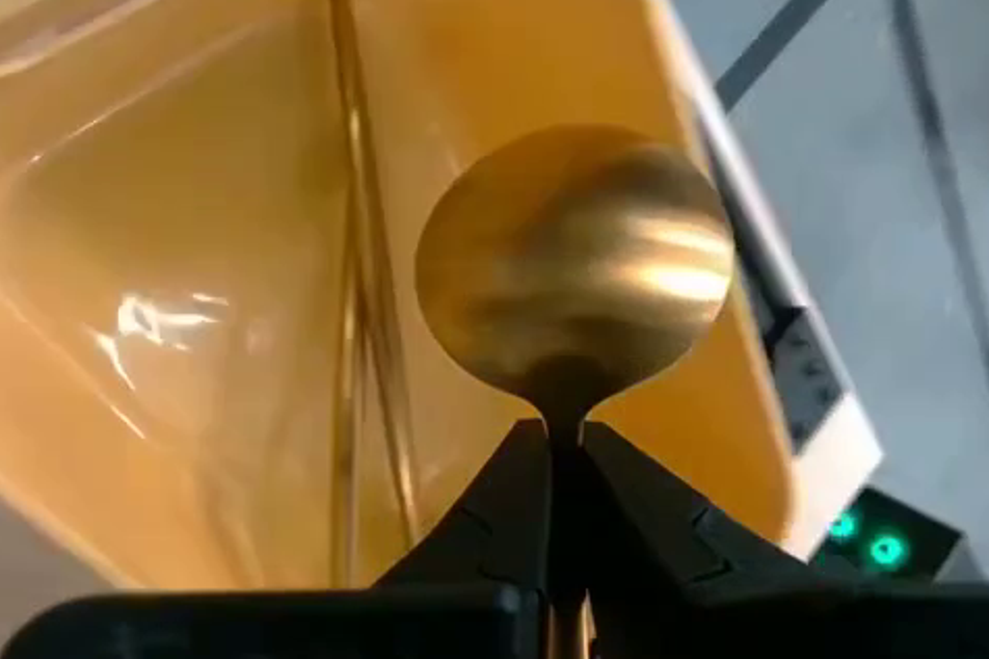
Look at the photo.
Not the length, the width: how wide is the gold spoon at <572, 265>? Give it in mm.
44 millimetres
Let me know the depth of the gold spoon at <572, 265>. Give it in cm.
9.4 centimetres
